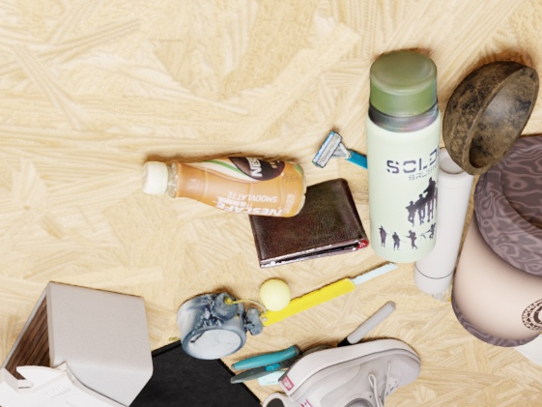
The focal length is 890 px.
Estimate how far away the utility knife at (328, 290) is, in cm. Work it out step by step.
Edge pixels: (261, 320), (396, 264)
Physical size across the view ≈ 19.1 cm
Apparent size = sqrt((396 - 261)^2 + (320 - 264)^2) = 146 px
Depth = focal length * physical size / apparent size = 890 * 19.1 / 146 = 116.4 cm
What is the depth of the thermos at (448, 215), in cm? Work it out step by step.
Edge pixels: (456, 164), (428, 294)
Physical size across the view ≈ 16.1 cm
Apparent size = sqrt((456 - 428)^2 + (294 - 164)^2) = 133 px
Depth = focal length * physical size / apparent size = 890 * 16.1 / 133 = 107.7 cm
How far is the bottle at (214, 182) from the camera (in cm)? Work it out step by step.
Edge pixels: (144, 176), (306, 190)
Physical size across the view ≈ 16.8 cm
Apparent size = sqrt((306 - 144)^2 + (190 - 176)^2) = 163 px
Depth = focal length * physical size / apparent size = 890 * 16.8 / 163 = 91.7 cm
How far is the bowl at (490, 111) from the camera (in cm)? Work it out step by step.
Edge pixels: (523, 64), (463, 171)
Physical size across the view ≈ 12.6 cm
Apparent size = sqrt((523 - 463)^2 + (171 - 64)^2) = 123 px
Depth = focal length * physical size / apparent size = 890 * 12.6 / 123 = 91.2 cm
